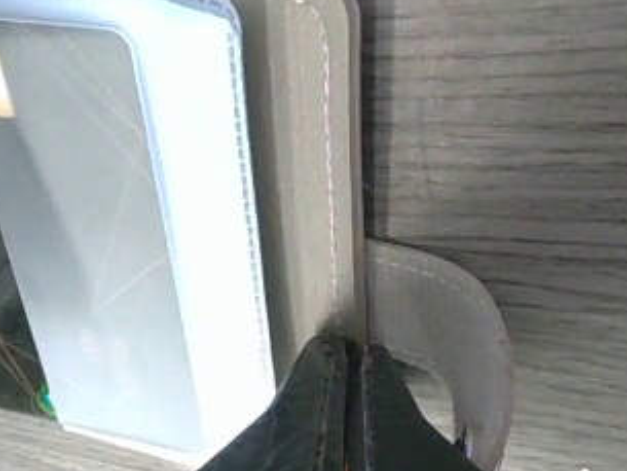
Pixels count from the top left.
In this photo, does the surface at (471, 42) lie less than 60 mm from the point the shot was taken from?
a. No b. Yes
a
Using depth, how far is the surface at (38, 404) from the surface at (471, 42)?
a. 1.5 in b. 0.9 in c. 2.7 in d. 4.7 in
d
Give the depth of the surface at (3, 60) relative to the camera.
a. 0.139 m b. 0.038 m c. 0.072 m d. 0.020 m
a
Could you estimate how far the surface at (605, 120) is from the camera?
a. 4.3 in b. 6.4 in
a
